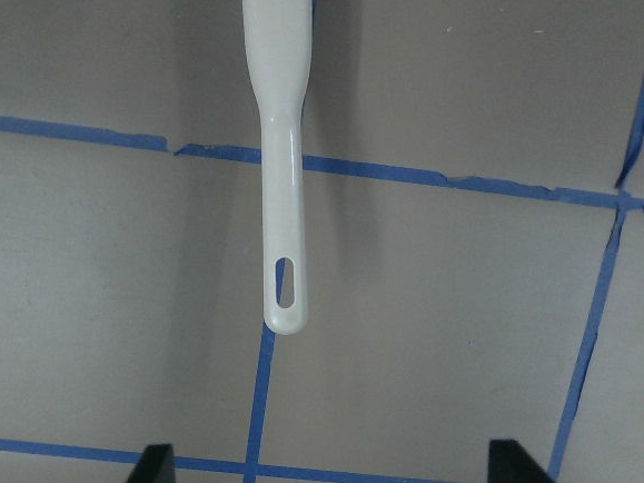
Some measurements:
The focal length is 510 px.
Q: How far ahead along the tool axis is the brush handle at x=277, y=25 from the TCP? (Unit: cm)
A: Approximately 14.4 cm.
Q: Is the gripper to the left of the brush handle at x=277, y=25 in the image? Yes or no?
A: No.
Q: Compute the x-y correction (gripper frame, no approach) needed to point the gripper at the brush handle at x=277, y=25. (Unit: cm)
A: 2.0 cm to the left; 18.1 cm up.
